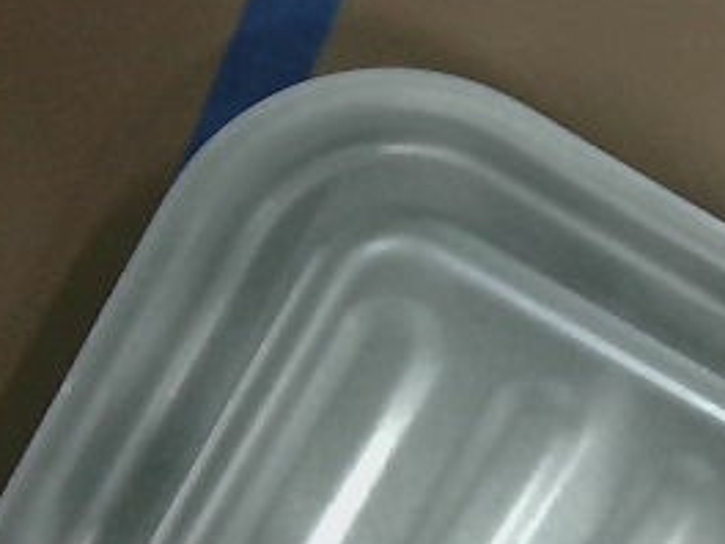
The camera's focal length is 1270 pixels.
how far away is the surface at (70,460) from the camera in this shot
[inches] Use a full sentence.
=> The estimated depth of the surface at (70,460) from the camera is 6.0 in.
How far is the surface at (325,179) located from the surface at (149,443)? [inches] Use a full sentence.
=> The Euclidean distance from the surface at (325,179) to the surface at (149,443) measures 1.5 in.
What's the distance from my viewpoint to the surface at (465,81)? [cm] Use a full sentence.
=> The surface at (465,81) sits 14.0 cm from the camera.
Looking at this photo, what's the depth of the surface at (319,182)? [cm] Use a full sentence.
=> The distance between the lens and the surface at (319,182) is 15.1 cm.
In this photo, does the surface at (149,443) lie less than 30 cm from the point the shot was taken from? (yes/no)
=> Yes.
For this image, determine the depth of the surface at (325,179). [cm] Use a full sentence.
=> Along the camera's viewing axis, the surface at (325,179) is 15.1 cm out.
